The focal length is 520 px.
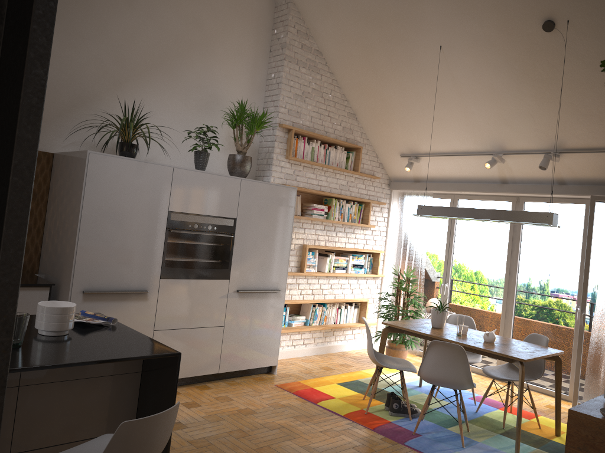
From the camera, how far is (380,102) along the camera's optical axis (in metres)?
6.53

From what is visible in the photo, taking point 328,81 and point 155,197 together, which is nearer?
point 155,197

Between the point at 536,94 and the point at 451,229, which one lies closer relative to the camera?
the point at 536,94

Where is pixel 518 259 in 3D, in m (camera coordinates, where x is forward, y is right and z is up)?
(6.33, 2.61, -0.67)

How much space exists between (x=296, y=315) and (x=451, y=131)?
9.63ft

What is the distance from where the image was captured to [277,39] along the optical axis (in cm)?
620

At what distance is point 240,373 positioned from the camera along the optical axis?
5304 mm

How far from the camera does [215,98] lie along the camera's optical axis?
5.78 m

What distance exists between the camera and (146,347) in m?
2.58

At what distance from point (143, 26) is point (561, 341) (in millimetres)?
5628

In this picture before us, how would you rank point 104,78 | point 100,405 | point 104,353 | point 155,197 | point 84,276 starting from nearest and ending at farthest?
point 104,353
point 100,405
point 84,276
point 155,197
point 104,78

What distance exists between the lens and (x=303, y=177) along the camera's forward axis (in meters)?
6.36

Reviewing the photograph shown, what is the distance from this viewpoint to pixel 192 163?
562 centimetres

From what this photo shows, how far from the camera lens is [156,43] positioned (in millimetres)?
5277

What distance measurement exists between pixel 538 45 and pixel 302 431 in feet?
13.0

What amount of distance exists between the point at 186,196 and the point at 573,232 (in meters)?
4.32

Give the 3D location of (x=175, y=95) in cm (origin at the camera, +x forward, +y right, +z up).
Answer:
(545, -132, 113)

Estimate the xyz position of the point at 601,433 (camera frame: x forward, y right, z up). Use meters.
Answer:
(2.09, 1.19, -0.92)

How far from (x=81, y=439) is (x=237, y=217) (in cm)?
275

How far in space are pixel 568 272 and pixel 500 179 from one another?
1.30m

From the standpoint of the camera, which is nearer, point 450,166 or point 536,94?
point 536,94

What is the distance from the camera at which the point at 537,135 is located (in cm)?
556

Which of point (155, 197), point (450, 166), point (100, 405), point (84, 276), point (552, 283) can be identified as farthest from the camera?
point (450, 166)
